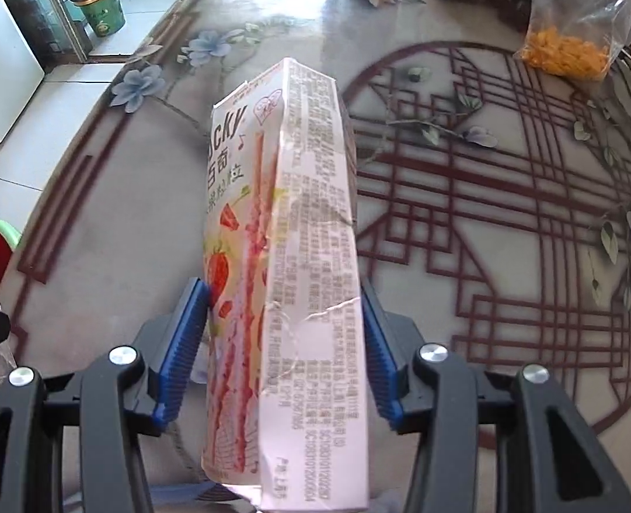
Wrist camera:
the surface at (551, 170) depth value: 28.8 cm
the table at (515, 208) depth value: 27.1 cm
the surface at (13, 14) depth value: 98.0 cm
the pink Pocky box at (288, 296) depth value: 9.0 cm
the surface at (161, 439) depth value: 20.0 cm
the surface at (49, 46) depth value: 123.1 cm
